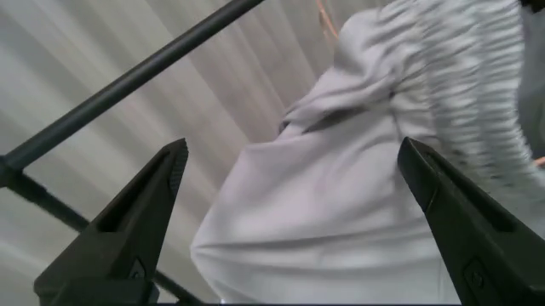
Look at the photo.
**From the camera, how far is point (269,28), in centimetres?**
102.8cm

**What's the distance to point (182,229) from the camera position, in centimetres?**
116.5cm

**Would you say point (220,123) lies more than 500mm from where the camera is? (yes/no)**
yes

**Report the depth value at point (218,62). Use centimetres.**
99.2cm

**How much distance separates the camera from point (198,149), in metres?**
1.078m

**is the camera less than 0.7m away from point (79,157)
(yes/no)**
no

